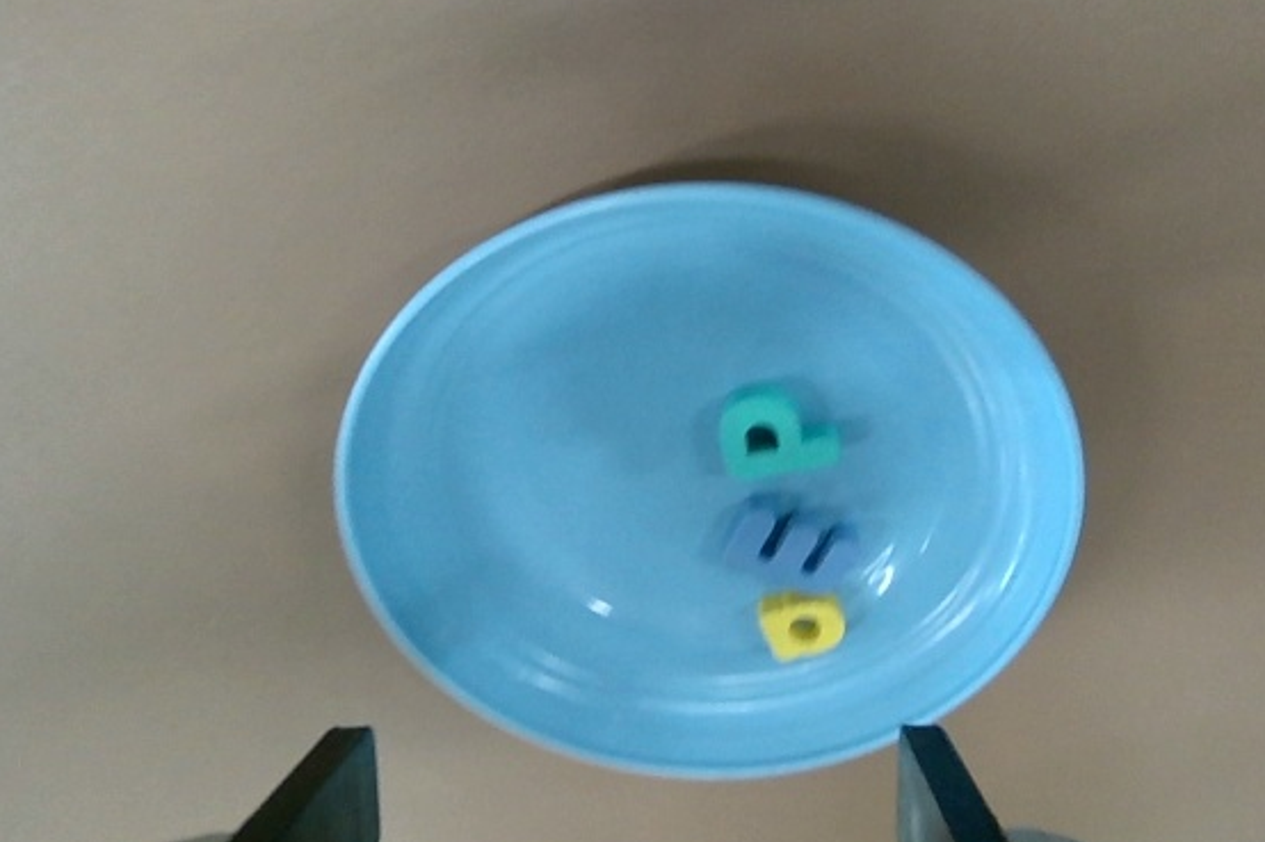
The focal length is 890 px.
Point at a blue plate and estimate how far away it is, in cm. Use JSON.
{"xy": [419, 541], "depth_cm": 25.2}
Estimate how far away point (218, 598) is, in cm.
28.8
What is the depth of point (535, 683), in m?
0.278
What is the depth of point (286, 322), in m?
0.235
